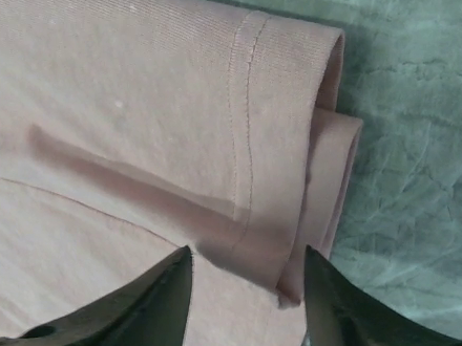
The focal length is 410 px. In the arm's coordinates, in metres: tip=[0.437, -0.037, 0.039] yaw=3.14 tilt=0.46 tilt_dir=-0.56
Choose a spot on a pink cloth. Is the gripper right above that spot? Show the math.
Pink cloth: pixel (107, 124)
Spot straight below the gripper: (256, 241)
Gap right in the image ~ -0.062 m
Gap up in the image ~ 0.036 m
Image right, in the arm's axes = (cos(yaw), sin(yaw)) = (cos(3.14), sin(3.14)) = (-1.000, 0.002)
Image up, in the arm's axes = (-sin(yaw), cos(yaw)) = (-0.002, -1.000)
Move = gap right * image right + gap up * image up = -0.062 * (-1.000, 0.002) + 0.036 * (-0.002, -1.000) = (0.062, -0.036) m
Goal = tip + move = (0.437, -0.037) + (0.062, -0.036) = (0.499, -0.073) m
Length of the move = sqrt(0.062**2 + (-0.036)**2) = 0.072 m
Lined up (within 0.02 m)? 0.072 >= 0.02, so no
